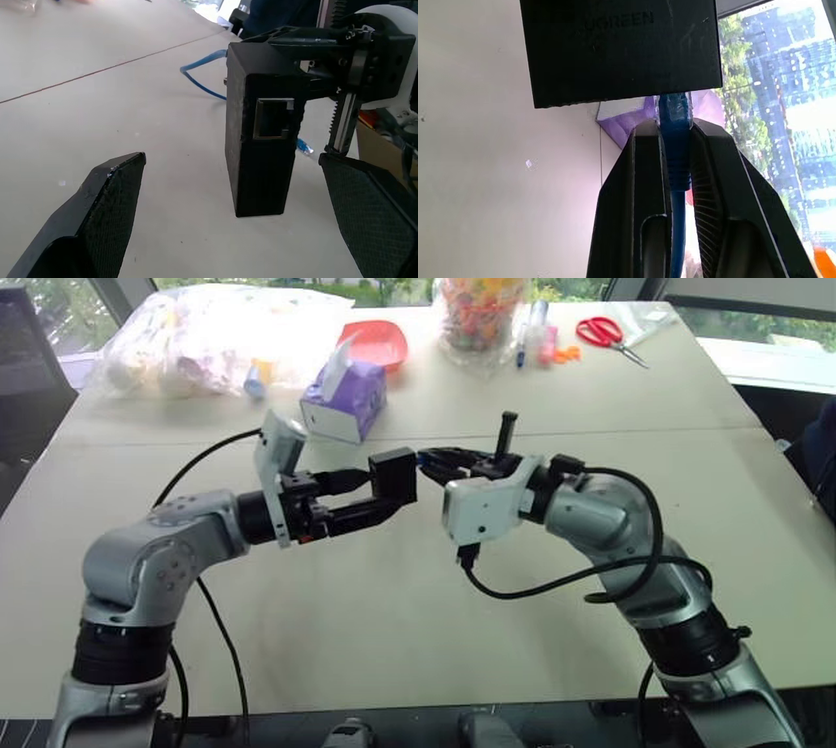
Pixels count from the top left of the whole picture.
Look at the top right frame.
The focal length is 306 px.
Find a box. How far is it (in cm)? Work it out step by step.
Pixel: (617, 16)
Edges: (524, 26), (715, 3)
Apparent size = √((715 − 524)² + (26 − 3)²) = 192 px
Actual size ≈ 5.4 cm
Distance from the camera = focal length × actual size ÷ apparent size = 306 × 5.4 ÷ 192 = 8.6 cm
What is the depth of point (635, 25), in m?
0.09
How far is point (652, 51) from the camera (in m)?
0.09
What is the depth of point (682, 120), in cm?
8.9
